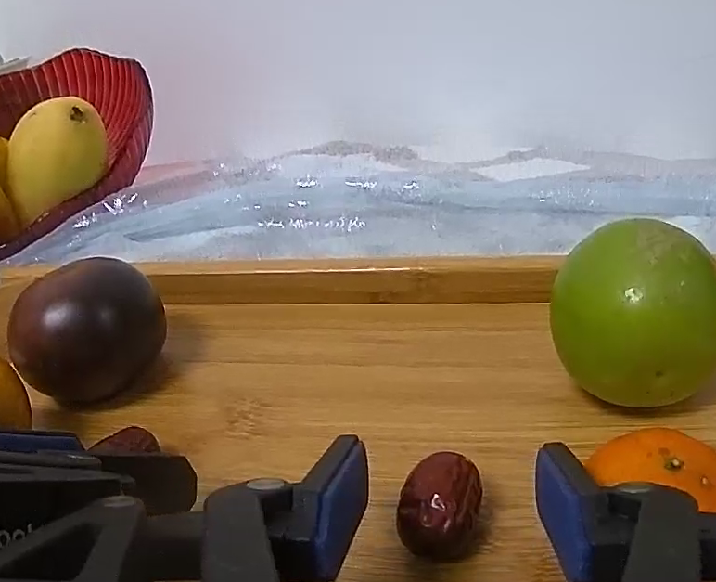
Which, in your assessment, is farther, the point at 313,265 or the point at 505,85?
the point at 505,85

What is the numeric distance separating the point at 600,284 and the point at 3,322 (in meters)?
0.26

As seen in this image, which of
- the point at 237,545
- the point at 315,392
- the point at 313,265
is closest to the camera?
the point at 237,545

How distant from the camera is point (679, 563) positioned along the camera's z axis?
0.07m

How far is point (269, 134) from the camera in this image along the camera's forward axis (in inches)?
26.01

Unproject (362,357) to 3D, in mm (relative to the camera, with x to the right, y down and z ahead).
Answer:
(1, 25, 257)

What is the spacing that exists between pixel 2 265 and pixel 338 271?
0.26 metres

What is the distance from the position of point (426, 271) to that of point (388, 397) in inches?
2.64

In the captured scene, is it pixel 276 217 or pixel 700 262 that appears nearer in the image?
pixel 700 262

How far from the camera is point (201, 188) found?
0.48 m

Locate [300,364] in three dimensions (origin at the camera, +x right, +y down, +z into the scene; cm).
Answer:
(-2.2, 2.7, 25.9)

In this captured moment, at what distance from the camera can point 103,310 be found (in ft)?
0.78

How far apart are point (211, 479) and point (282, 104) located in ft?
1.62

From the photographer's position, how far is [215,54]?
63.6 cm

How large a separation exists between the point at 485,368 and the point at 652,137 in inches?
16.66

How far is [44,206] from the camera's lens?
0.42m

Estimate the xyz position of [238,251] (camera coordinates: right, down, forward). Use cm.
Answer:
(-6.7, -2.2, 38.2)

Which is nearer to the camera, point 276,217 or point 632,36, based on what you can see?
point 276,217

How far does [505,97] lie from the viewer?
58.6 centimetres

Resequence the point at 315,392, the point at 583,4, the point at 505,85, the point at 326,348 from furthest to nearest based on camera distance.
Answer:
the point at 505,85, the point at 583,4, the point at 326,348, the point at 315,392

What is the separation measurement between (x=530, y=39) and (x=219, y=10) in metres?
0.29

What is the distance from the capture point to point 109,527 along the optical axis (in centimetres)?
8.4

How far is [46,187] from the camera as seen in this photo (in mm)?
415
